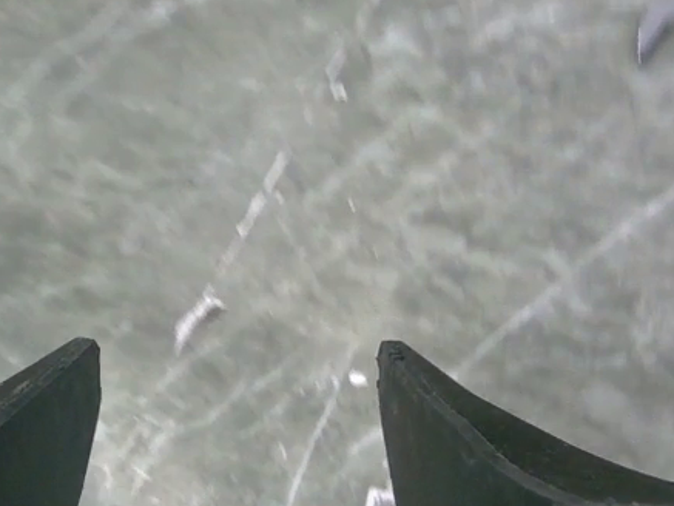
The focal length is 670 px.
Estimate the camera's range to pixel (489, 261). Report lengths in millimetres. 306 mm
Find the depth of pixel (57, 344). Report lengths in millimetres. 334 mm
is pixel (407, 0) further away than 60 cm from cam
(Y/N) N
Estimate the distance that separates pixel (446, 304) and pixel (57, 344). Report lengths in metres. 0.197 m
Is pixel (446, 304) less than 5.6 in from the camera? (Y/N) N
